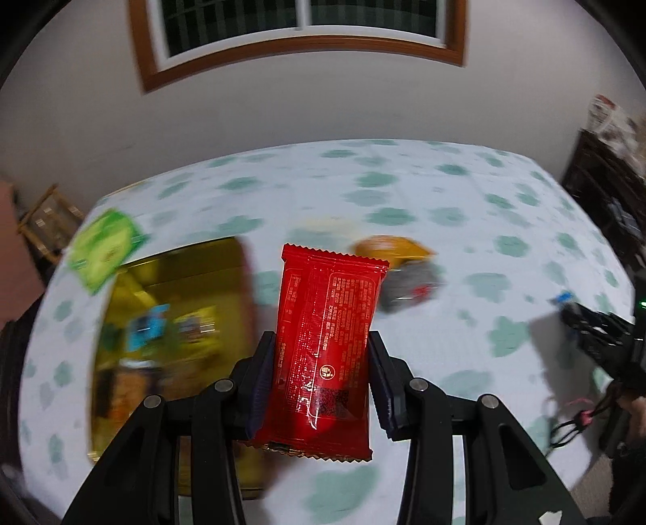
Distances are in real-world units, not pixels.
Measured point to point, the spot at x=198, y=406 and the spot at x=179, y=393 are 13.5 cm apart.
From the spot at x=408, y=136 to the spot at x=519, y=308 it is 117.0 cm.
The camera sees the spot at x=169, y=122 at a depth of 84.2 cm.
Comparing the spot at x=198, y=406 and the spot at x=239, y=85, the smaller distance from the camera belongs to the spot at x=198, y=406.
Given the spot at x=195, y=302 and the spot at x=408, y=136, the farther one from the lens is the spot at x=408, y=136.
